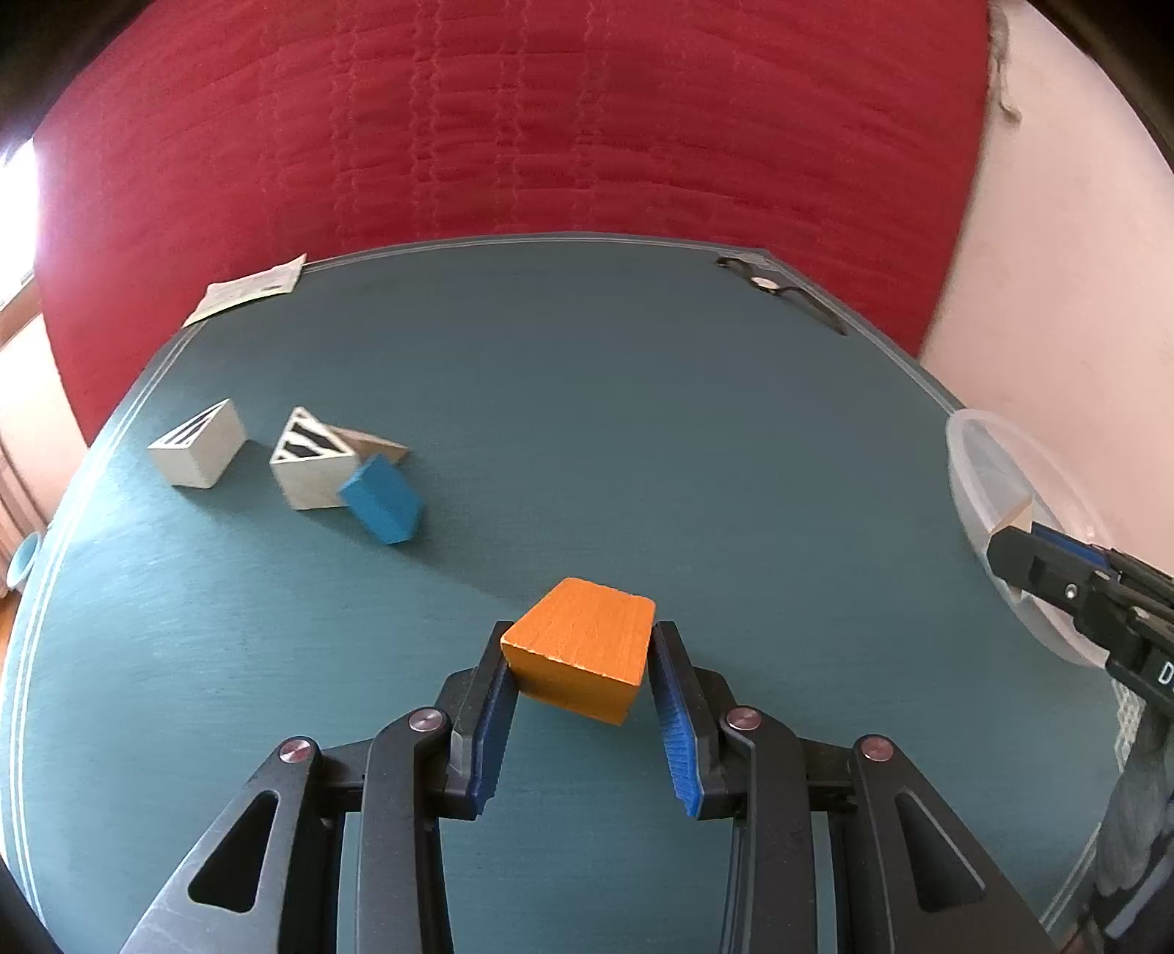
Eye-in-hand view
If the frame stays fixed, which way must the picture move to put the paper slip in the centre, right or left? Right
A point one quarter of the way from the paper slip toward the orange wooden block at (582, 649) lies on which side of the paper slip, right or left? Right
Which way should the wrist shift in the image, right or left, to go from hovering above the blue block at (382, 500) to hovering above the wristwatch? Right
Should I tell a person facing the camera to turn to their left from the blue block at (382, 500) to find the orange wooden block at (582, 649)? Yes
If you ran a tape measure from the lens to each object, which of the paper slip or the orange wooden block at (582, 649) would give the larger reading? The paper slip
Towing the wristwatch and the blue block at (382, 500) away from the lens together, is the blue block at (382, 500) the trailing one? Yes
